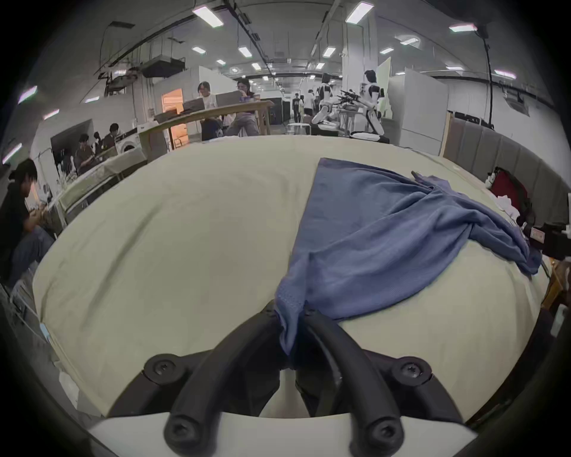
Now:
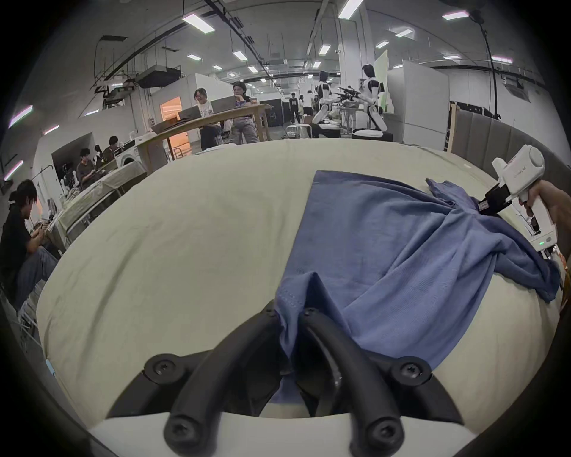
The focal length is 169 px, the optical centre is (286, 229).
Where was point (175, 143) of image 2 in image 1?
[175, 134]
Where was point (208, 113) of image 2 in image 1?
[211, 106]
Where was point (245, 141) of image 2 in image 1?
[247, 135]
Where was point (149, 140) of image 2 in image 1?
[151, 129]
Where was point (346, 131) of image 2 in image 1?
[344, 133]
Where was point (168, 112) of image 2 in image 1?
[168, 103]
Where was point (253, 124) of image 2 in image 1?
[255, 120]
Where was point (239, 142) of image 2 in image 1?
[242, 136]
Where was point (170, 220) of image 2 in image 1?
[190, 187]
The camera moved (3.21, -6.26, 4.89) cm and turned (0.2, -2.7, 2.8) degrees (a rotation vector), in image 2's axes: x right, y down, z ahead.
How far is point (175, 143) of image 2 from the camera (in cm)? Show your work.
In image 1: (175, 134)
Lens distortion: too large to triangulate
Estimated depth ≈ 562.4 cm
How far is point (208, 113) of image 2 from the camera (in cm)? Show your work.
In image 1: (211, 106)
Lens distortion: too large to triangulate
Estimated depth ≈ 166.1 cm
